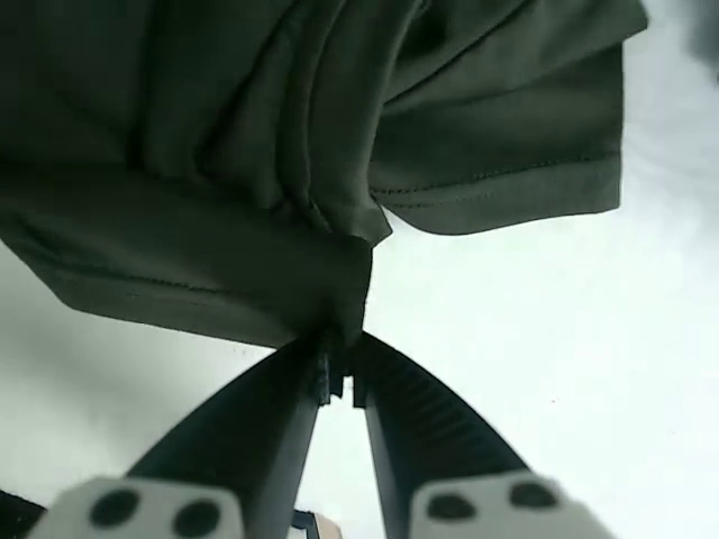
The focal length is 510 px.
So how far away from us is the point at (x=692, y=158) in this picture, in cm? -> Around 16.9 centimeters
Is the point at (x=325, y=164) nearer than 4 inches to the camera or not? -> No
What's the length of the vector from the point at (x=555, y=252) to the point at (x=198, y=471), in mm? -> Around 147 millimeters
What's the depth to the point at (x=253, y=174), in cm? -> Around 15.6 centimeters
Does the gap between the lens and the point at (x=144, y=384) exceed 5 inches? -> Yes
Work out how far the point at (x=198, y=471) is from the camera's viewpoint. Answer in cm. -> Around 8.2 centimeters
